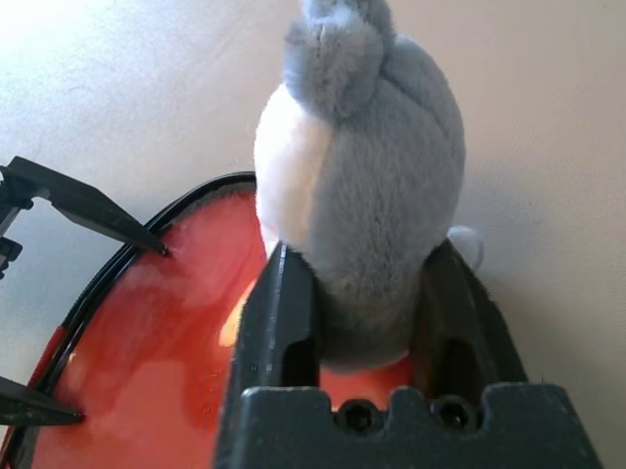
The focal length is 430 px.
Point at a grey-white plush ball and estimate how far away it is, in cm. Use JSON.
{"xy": [364, 151], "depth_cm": 9.2}
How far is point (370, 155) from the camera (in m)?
0.092
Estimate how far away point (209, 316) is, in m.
0.186
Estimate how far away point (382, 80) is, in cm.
9.4
